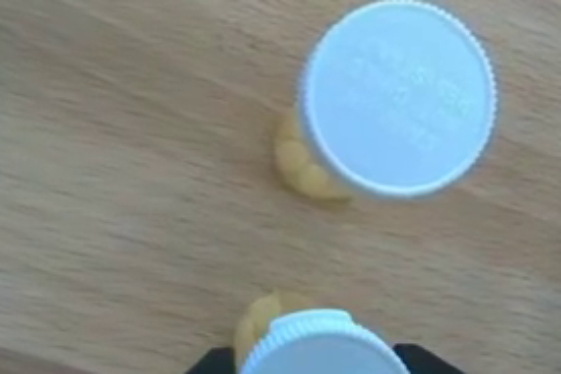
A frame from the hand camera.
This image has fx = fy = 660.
How wide should I open the fingers to get around the white cap at (397, 80)? I need it in millimeters. Answer in JSON.

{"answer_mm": 26}

What's the camera's distance to the white cap at (397, 80)? I need it in millimeters. Answer in JSON.

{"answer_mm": 87}

